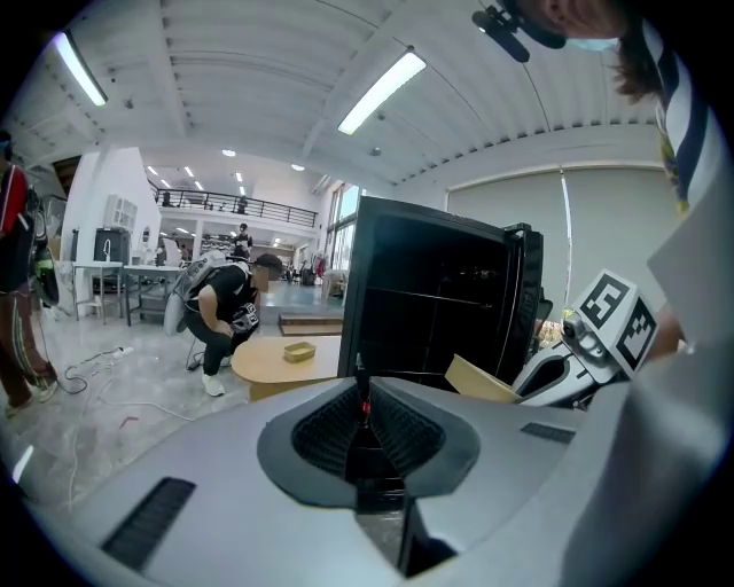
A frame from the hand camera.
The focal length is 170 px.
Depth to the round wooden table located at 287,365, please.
~73.4 cm
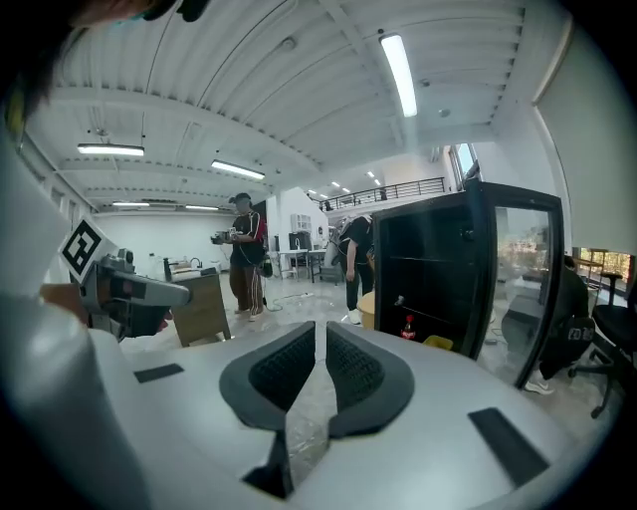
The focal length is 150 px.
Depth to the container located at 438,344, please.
~50.4 cm
